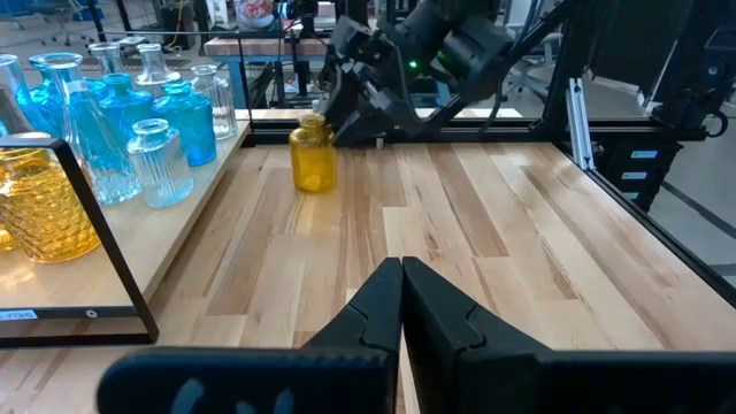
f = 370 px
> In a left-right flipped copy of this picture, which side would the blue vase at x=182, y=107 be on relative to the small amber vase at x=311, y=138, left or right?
Right.
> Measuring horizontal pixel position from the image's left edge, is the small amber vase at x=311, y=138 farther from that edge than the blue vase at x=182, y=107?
Yes.
